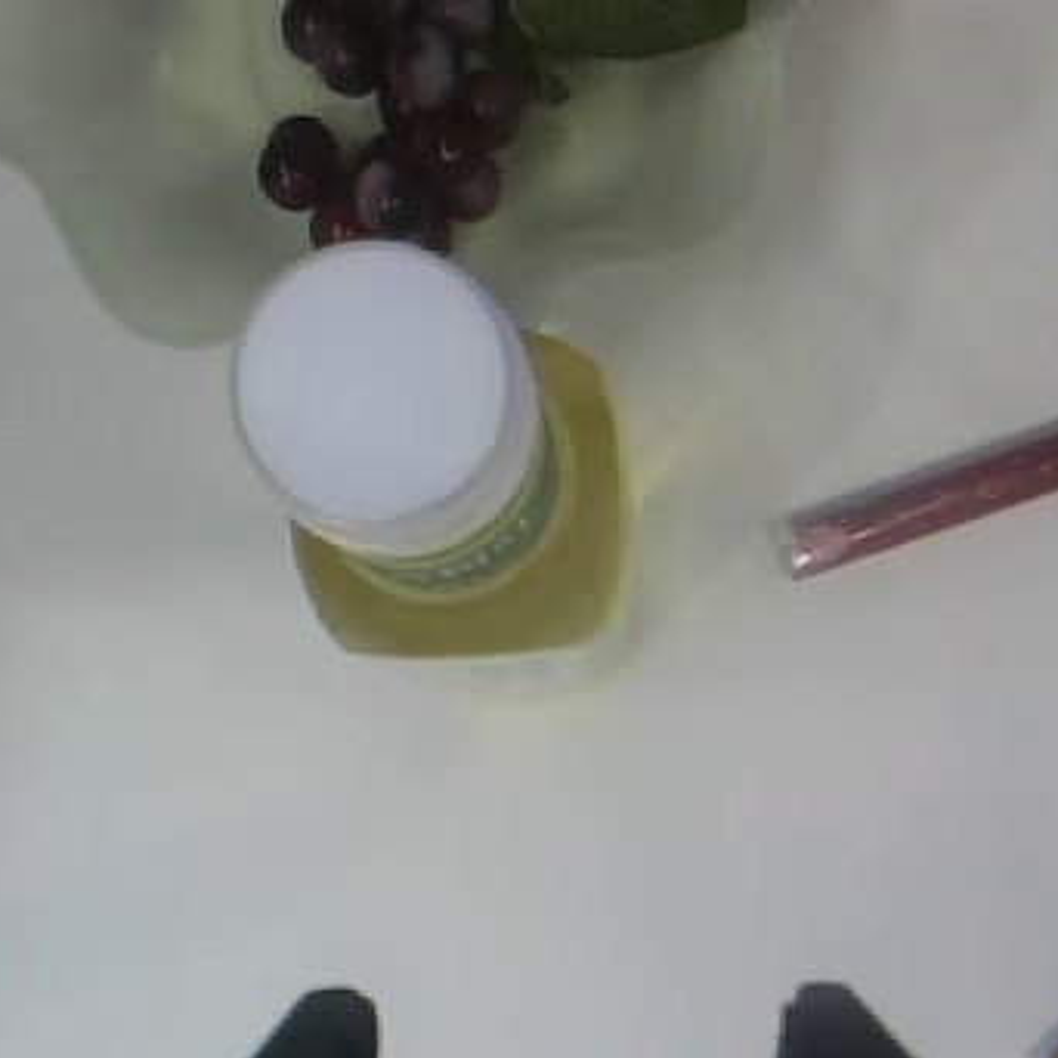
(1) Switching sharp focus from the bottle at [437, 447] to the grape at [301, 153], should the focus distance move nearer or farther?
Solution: Farther.
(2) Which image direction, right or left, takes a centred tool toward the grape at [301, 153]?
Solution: Left.
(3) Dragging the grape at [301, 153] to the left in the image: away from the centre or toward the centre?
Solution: Away from the centre.
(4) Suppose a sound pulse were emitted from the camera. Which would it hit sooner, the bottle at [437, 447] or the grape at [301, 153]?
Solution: The bottle.
